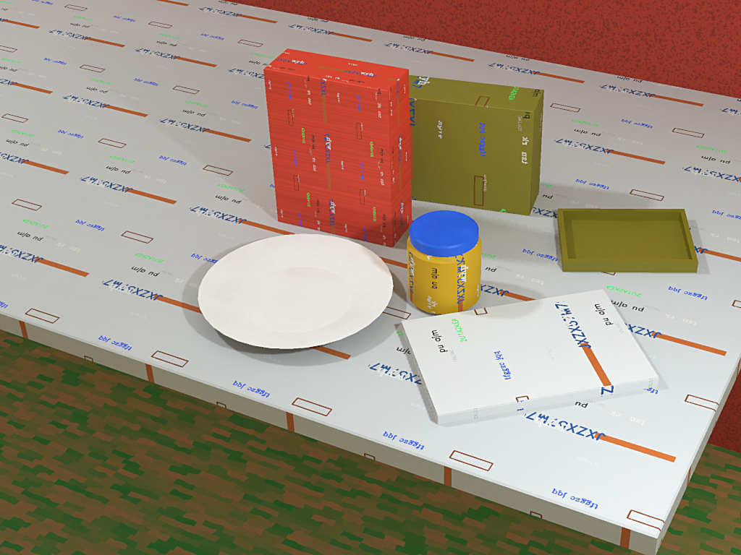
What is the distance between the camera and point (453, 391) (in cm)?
130.2

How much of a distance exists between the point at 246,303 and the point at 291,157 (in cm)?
20.2

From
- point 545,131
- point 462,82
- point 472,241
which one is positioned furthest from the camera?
point 545,131

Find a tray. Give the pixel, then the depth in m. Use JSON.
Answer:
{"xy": [626, 241], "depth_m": 1.535}

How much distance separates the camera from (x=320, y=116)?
1.483 metres

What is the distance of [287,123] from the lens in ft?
4.955

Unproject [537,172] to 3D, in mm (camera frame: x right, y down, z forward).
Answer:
(215, -136, 1602)

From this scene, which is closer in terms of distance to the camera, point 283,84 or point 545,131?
point 283,84

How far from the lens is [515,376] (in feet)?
4.323

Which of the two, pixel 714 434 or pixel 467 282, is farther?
pixel 714 434

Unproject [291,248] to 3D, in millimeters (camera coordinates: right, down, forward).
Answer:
(-98, -36, 1531)

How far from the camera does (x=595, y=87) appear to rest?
74.04 inches

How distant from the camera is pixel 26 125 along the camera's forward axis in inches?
72.78

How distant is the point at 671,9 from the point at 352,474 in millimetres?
952

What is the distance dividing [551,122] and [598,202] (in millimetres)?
223

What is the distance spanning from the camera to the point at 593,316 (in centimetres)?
139.7

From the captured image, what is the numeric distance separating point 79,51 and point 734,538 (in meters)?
1.343

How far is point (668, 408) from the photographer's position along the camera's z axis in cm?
128.7

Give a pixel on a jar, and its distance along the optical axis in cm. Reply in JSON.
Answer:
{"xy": [443, 262], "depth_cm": 138.1}
